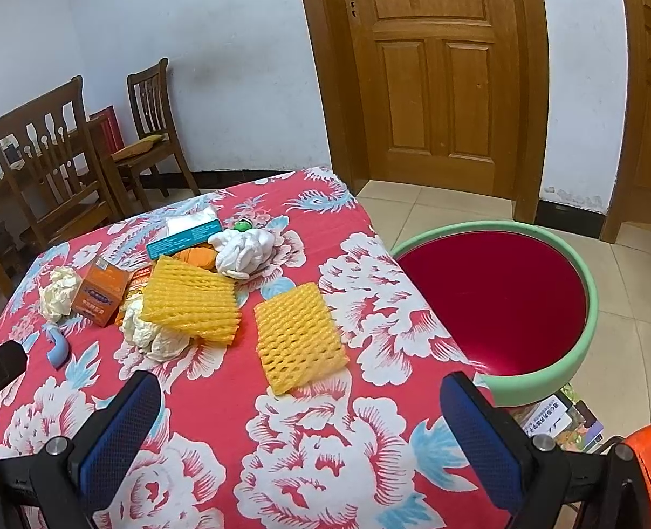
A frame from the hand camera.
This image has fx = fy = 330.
Question: Is the green-rimmed red bin at pixel <500, 299> less than 64 centimetres away from where the picture was taken?
Answer: yep

Question: I need to know: is the point at <264, 143> over 80 centimetres from the camera?
Answer: yep

Question: The green-rimmed red bin at pixel <500, 299> and the point at <137, 59>: distance? Round it. Don't use digits.
Answer: two hundred thirty-three centimetres

Question: Guess how far the point at <364, 142> is from the lens. Round it. Don't use digits.
Answer: one hundred sixty-five centimetres

Question: I'm trying to tell which is farther from the camera, the point at <131, 262> or the point at <137, 59>.
Answer: the point at <137, 59>

Question: How far is the point at <122, 163> from where the picture was taken? Round it. Don't use digits.
Answer: one hundred fifty-three centimetres

Question: From this vantage point, how far off is the point at <163, 158>? Round it. Don't use digits.
Answer: one hundred sixty-nine centimetres

Question: Depth of the point at <321, 160> from the viewer? Round it. Don't use digits.
Answer: one hundred sixty-three centimetres

